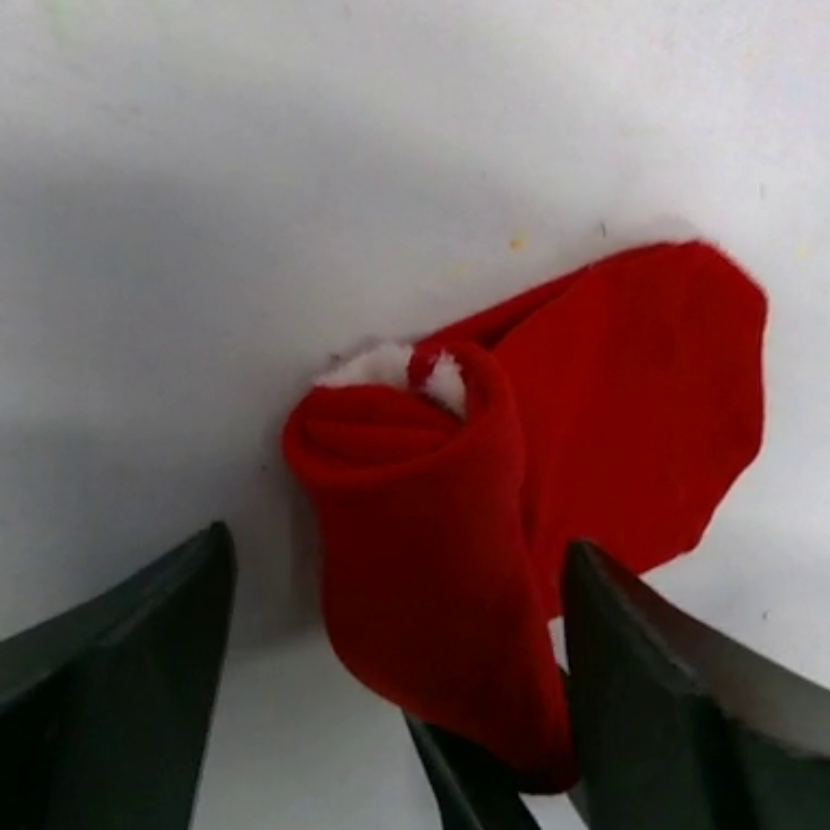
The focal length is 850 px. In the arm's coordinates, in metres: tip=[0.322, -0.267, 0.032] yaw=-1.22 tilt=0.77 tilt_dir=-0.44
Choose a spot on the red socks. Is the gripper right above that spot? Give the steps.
Red socks: at (478, 515)
Going straight down, the gripper lands at: (397, 553)
Error right in the image ≈ 0.007 m
Error up in the image ≈ 0.011 m
Image right, in the arm's axes = (cos(yaw), sin(yaw)) = (cos(-1.22), sin(-1.22)) = (0.344, -0.939)
Image up, in the arm's axes = (-sin(yaw), cos(yaw)) = (0.939, 0.344)
Move = error right * image right + error up * image up = 0.007 * (0.344, -0.939) + 0.011 * (0.939, 0.344) = (0.013, -0.003) m
New position = tip + move = (0.322, -0.267) + (0.013, -0.003) = (0.335, -0.270) m
Distance to move = sqrt(0.013^2 + (-0.003)^2) = 0.013 m
Lined up (within 0.02 m)? 0.013 < 0.02, so yes
